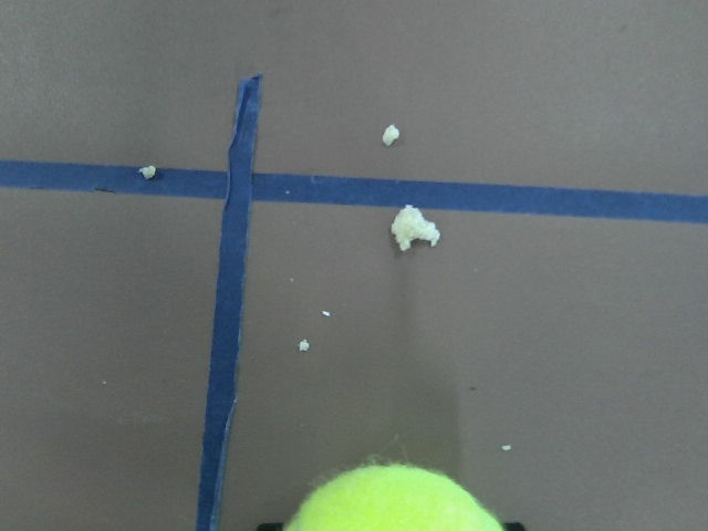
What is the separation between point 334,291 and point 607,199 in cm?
10.1

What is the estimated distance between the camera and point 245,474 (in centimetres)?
17.2

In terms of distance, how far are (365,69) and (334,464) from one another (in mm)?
139

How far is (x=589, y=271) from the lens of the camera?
0.178m

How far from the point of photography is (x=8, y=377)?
0.577ft

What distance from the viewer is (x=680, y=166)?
0.182 meters

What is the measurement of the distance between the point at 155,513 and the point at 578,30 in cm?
22.5

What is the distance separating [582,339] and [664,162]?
7.0 centimetres

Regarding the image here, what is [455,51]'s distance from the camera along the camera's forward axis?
18.6cm

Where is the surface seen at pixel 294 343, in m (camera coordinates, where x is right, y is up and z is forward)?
(-0.020, -0.026, 0.176)

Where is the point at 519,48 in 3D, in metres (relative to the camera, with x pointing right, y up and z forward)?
(0.060, 0.080, 0.186)

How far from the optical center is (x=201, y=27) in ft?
0.616

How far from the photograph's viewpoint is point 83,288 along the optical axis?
17.9 centimetres

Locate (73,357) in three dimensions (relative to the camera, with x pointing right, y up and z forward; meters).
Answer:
(-0.096, -0.031, 0.176)

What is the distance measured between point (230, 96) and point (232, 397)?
0.106m

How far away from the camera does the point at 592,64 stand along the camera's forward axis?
7.31 inches

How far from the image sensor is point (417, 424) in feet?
0.569

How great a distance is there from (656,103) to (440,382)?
0.126 meters
